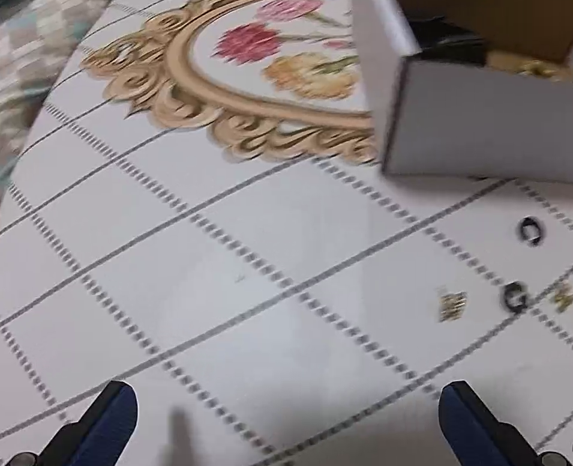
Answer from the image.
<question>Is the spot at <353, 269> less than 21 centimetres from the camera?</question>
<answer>yep</answer>
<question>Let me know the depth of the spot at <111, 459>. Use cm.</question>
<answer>8.0 centimetres</answer>
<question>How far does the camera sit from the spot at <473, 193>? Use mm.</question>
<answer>162 millimetres</answer>
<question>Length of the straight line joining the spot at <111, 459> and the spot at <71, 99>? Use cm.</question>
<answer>23.7 centimetres</answer>
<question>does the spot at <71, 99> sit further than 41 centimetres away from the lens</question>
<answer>nope</answer>
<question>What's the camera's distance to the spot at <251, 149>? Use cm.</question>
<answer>18.2 centimetres</answer>
